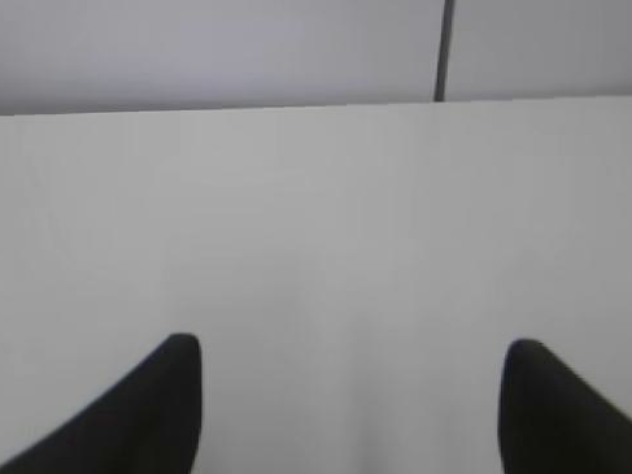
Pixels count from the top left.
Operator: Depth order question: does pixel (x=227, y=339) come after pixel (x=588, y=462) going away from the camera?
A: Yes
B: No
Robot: A: Yes
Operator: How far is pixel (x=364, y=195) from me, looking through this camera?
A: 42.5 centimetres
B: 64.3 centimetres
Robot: A: 42.5 centimetres
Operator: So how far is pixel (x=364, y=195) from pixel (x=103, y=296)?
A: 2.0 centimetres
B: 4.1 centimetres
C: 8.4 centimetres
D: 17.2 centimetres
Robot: D: 17.2 centimetres
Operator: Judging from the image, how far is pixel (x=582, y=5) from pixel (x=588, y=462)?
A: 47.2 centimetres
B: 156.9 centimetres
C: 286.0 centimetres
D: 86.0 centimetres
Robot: A: 47.2 centimetres
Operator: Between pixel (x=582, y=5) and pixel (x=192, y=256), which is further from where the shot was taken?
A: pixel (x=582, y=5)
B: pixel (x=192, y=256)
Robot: A: pixel (x=582, y=5)
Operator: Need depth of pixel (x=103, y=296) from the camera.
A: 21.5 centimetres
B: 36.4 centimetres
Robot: B: 36.4 centimetres
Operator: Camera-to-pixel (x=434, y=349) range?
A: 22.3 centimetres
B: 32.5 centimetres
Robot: B: 32.5 centimetres
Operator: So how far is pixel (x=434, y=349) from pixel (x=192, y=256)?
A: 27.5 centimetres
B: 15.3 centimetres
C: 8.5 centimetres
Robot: B: 15.3 centimetres
